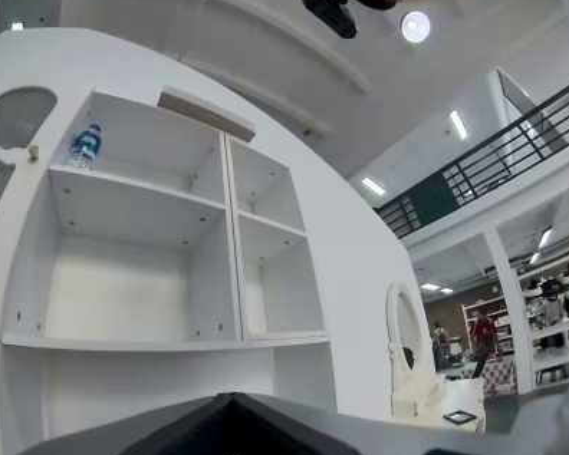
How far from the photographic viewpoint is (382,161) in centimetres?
471.1

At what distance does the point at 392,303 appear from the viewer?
54.06 inches

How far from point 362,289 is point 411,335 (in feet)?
2.591

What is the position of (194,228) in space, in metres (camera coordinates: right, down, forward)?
(-0.231, -0.003, 0.538)

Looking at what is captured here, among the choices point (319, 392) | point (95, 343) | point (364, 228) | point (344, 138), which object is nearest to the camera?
point (95, 343)

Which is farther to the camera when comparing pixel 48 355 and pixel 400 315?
pixel 400 315

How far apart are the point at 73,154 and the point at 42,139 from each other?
0.100m

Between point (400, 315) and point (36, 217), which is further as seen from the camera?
point (400, 315)

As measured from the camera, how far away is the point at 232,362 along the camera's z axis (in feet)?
1.840

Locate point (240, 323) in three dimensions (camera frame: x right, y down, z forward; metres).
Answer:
(-0.079, 0.184, 0.382)

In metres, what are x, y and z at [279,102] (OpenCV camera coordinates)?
(-0.008, -2.725, 4.697)

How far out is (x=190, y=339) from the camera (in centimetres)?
49.3

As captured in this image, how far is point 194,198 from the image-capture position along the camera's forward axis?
18.01 inches

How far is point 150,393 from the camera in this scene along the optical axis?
364 millimetres

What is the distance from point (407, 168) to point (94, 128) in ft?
18.355

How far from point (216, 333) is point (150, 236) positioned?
0.324 metres

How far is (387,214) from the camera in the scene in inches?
167.83

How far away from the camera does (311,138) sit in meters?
5.396

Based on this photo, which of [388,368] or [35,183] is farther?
[388,368]

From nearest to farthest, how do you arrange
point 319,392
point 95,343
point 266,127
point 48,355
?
1. point 95,343
2. point 48,355
3. point 319,392
4. point 266,127

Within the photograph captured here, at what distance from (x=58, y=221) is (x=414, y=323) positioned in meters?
2.119

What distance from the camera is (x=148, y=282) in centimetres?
49.6

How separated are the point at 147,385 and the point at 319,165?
1.726 m
